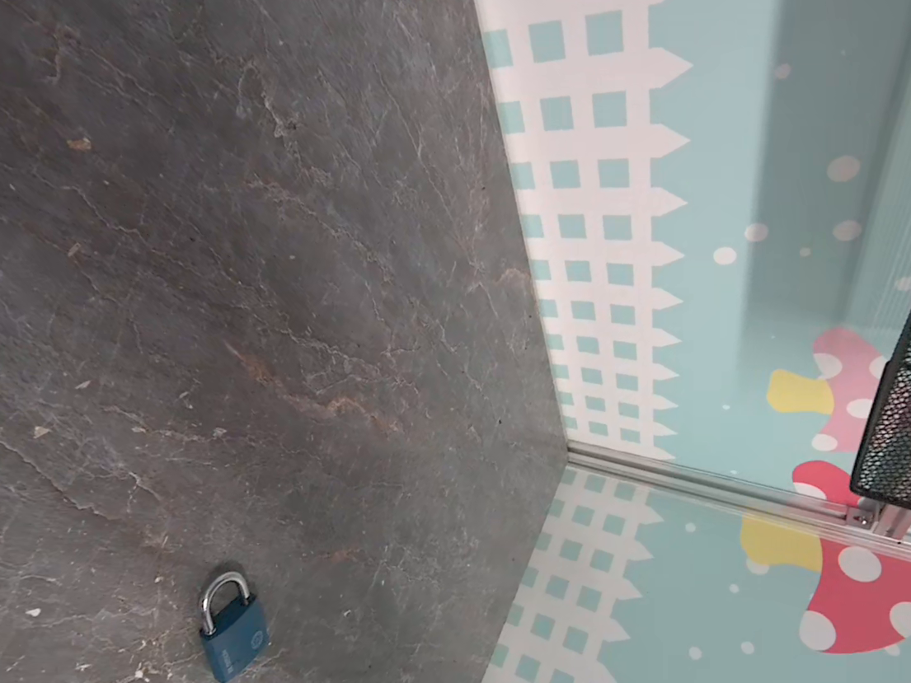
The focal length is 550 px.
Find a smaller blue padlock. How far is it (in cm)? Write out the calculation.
Position in the image: (235, 636)
Edge pixels: (201, 635), (264, 615)
Span in the image = √((264 - 201)² + (635 - 615)²) = 66 px
Physical span ≈ 3.7 cm
Depth = focal length × physical span / span in the image = 550 × 3.7 / 66 = 30.8 cm
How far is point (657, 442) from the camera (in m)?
0.845
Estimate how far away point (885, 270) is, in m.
0.505
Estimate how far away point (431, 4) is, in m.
0.397
